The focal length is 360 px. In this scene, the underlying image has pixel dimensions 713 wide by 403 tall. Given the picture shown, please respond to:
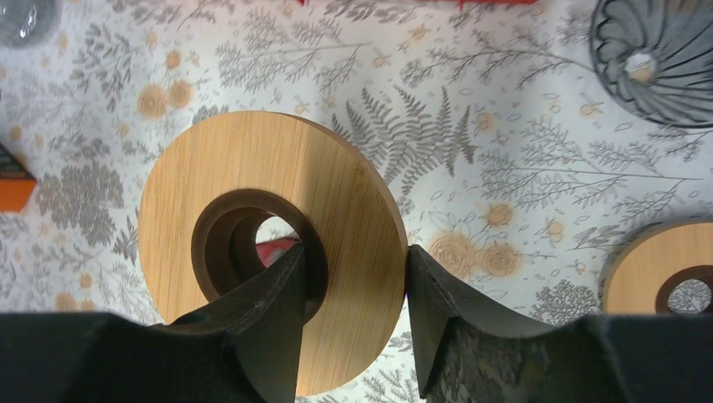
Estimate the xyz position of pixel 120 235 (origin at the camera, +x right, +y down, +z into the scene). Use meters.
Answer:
(-0.292, 0.036, 0.440)

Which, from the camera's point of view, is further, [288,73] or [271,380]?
[288,73]

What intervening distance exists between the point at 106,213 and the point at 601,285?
20.98 inches

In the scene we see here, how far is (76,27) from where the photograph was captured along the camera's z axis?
434 mm

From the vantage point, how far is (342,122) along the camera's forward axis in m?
0.345

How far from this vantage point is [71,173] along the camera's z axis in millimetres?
456

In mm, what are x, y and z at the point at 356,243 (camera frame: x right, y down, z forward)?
(-1, 14, 134)

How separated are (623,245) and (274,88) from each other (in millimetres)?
338

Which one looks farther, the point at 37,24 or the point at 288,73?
the point at 37,24

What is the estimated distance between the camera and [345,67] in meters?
0.339

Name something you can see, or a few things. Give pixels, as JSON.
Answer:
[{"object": "glass dripper", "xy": [664, 59]}, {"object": "bamboo ring", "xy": [336, 201]}]

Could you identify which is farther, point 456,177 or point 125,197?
point 125,197

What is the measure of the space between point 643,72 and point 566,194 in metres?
0.105

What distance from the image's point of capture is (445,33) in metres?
0.311

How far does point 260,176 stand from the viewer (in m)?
0.137

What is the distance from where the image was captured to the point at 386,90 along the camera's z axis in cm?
33.0

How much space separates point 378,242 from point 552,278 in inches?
9.22

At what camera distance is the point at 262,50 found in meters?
0.363
